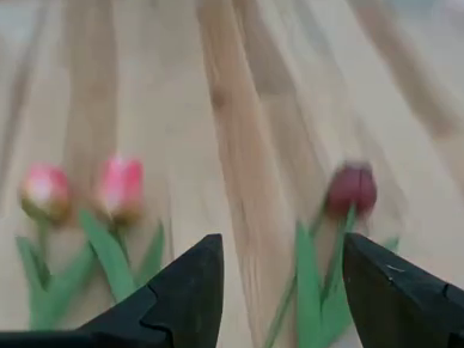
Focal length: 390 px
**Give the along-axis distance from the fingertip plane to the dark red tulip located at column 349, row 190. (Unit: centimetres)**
16.2 cm.

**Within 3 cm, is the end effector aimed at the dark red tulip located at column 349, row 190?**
No.

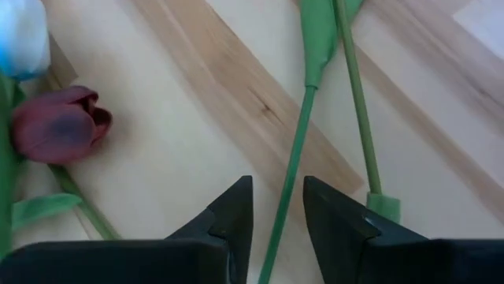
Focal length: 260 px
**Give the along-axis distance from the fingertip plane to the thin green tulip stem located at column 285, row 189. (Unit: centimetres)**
1.2 cm.

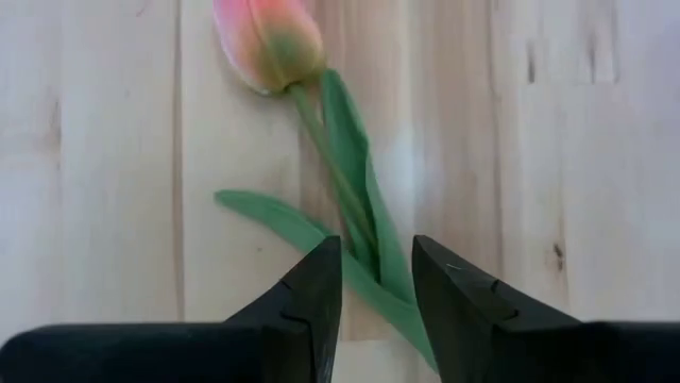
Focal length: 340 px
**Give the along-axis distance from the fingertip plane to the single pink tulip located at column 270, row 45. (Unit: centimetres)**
2.9 cm.

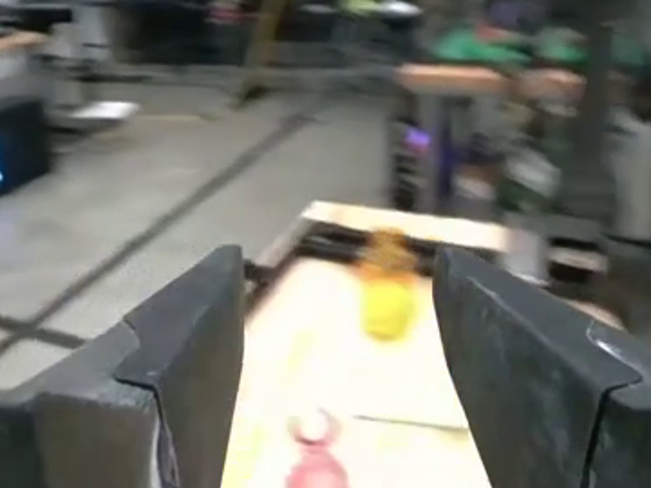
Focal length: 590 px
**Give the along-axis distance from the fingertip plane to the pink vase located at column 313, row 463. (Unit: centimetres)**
22.8 cm.

